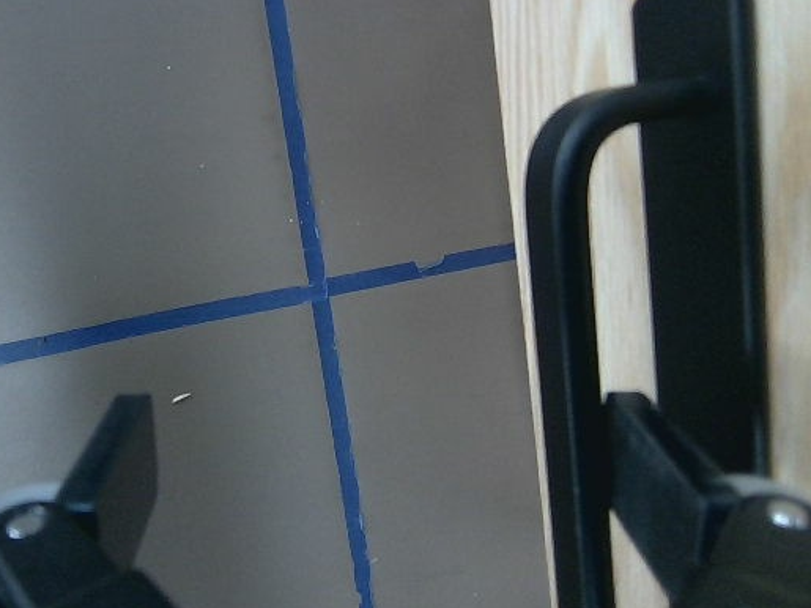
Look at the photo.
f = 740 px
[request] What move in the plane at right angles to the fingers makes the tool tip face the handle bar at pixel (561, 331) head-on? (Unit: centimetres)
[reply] Right by 3.3 cm and up by 2.5 cm.
